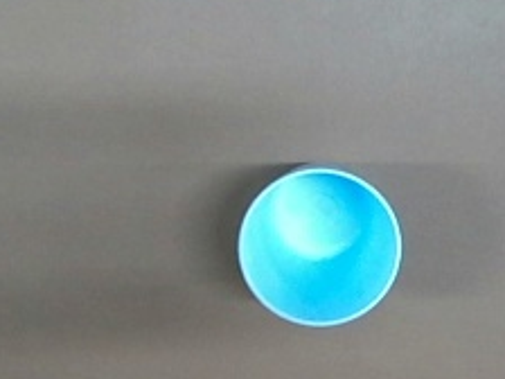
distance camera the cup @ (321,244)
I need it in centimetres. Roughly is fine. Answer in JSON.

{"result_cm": 48}

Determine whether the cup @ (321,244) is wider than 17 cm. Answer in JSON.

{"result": false}

